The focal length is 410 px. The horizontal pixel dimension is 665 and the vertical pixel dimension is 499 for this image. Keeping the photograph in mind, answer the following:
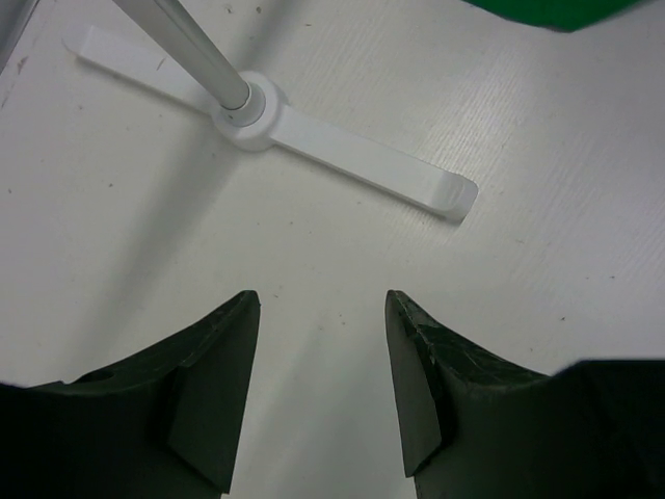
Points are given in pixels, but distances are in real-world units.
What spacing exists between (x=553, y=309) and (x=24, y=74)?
0.511 metres

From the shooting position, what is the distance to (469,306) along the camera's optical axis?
11.78 inches

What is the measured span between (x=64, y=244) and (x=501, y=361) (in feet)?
1.325

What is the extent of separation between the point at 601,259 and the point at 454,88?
163mm

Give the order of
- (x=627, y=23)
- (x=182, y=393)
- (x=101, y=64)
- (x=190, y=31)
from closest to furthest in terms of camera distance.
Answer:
(x=182, y=393) < (x=190, y=31) < (x=627, y=23) < (x=101, y=64)

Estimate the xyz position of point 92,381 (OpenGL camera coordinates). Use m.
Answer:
(-0.043, -0.022, -0.071)

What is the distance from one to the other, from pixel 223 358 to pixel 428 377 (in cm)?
5.4

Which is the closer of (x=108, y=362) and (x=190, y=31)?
(x=190, y=31)

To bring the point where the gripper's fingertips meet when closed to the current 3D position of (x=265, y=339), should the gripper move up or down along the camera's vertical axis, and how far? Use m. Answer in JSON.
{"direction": "down", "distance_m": 0.052}

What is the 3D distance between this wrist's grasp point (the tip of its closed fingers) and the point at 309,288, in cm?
17.5

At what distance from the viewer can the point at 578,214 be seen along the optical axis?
0.287 m

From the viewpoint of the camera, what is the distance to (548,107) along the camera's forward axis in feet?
0.965

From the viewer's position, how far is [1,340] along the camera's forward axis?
1.243ft

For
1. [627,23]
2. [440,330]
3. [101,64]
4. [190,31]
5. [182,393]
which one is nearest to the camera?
[182,393]

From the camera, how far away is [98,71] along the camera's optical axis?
36.9cm

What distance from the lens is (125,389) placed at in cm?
6.3

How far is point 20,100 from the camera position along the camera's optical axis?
1.264ft

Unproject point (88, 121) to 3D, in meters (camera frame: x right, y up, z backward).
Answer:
(-0.227, 0.123, -0.369)

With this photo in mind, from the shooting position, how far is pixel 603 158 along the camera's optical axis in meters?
0.286

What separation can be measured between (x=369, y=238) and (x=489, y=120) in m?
0.126

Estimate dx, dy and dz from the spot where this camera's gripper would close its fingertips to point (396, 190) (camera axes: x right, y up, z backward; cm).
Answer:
(5.0, 6.3, -14.6)

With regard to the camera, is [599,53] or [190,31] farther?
[599,53]

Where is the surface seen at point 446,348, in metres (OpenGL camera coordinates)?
(0.024, -0.020, -0.089)

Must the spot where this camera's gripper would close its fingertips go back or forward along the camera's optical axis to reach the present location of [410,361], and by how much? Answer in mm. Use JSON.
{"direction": "back", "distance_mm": 53}

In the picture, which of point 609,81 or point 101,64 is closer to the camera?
point 609,81

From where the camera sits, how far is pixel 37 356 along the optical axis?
0.370 metres

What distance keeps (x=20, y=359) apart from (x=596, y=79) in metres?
0.538
